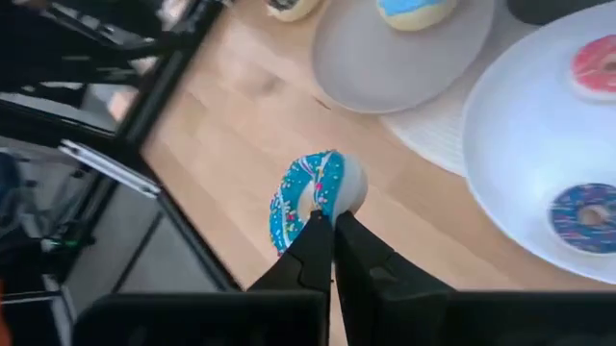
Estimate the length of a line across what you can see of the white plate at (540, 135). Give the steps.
Physical size: about 17.5 cm
Opposite edges: (539, 30), (539, 256)
Apparent size = 256 - 30 = 226 px
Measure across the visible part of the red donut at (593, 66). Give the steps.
Physical size: about 4.2 cm
Opposite edges: (593, 41), (593, 98)
Apparent size = 98 - 41 = 57 px
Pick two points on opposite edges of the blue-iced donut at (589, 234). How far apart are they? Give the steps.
Physical size: about 4.3 cm
Opposite edges: (582, 185), (582, 250)
Apparent size = 250 - 185 = 65 px
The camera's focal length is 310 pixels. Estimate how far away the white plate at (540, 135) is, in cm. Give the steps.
Distance from the camera = focal length * physical size / apparent size = 310 * 17.5 / 226 = 24.0 cm
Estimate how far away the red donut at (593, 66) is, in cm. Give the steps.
Distance from the camera = focal length * physical size / apparent size = 310 * 4.2 / 57 = 22.8 cm
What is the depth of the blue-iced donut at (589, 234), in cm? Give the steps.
Distance from the camera = focal length * physical size / apparent size = 310 * 4.3 / 65 = 20.5 cm
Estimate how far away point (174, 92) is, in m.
0.543
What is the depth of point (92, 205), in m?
0.565
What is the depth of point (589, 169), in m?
0.222
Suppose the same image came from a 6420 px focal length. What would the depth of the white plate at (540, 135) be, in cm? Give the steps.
Distance from the camera = focal length * physical size / apparent size = 6420 * 17.5 / 226 = 497.1 cm
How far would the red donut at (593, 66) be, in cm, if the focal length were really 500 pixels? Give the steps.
Distance from the camera = focal length * physical size / apparent size = 500 * 4.2 / 57 = 36.8 cm
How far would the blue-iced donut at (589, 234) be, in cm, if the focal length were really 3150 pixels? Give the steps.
Distance from the camera = focal length * physical size / apparent size = 3150 * 4.3 / 65 = 208.4 cm
